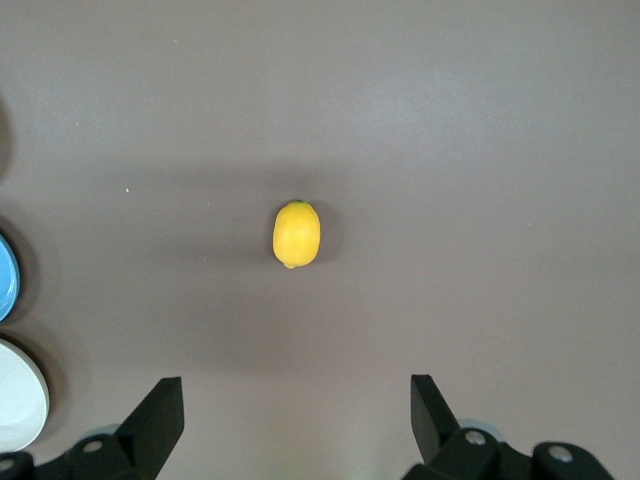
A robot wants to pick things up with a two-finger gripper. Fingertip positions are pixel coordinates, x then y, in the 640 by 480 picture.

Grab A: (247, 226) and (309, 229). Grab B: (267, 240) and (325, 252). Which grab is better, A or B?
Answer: B

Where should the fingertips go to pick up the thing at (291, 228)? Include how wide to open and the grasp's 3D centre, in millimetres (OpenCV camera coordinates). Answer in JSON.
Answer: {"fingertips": [[268, 233], [328, 236]], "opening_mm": 81, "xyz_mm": [-32, -8, 517]}

